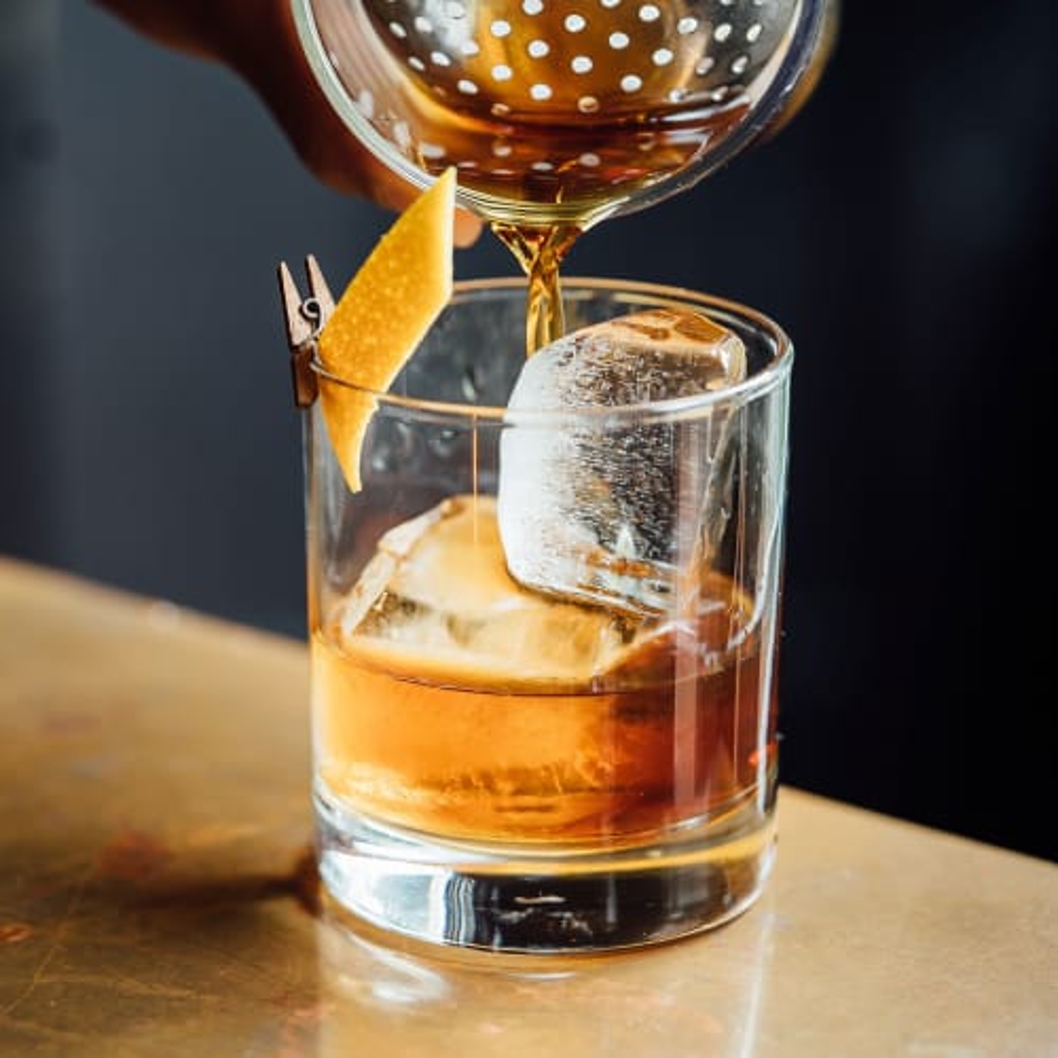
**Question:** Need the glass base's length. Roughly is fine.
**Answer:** Roughly 3 in

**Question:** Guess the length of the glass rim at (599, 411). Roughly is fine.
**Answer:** Roughly 3 in

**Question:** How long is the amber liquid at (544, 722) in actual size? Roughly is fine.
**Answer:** Roughly 3 in

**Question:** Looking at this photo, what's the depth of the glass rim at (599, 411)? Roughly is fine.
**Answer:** Roughly 20 in

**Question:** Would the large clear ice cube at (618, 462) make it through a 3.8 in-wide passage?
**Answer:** Yes

